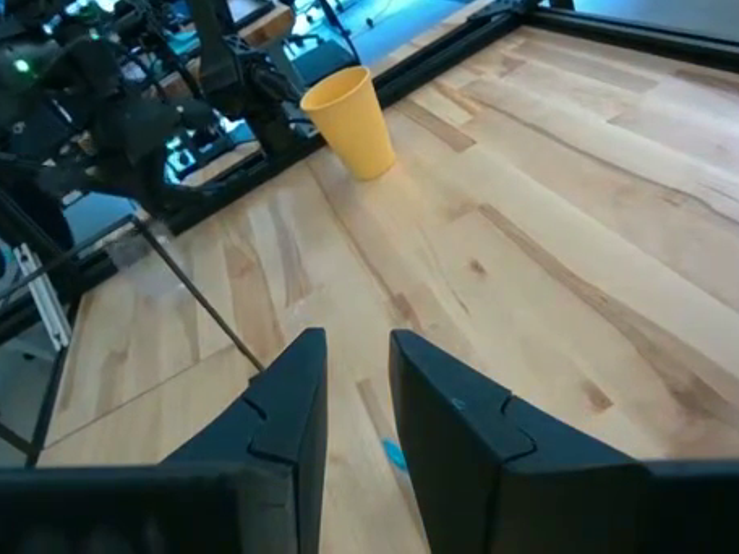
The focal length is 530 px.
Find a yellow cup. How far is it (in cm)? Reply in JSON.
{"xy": [334, 117], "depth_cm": 55.6}
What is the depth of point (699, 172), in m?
0.390
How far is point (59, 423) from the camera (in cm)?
55.2
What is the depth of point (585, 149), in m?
0.470
